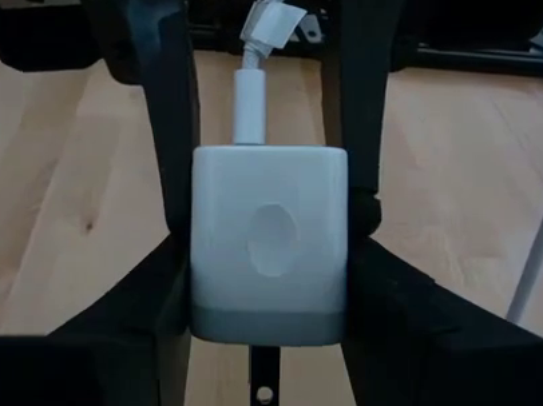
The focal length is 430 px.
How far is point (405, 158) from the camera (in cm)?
37.7
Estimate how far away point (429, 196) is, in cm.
34.8
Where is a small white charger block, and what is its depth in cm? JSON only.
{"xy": [270, 191], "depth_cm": 9.0}
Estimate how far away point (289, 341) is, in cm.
8.8
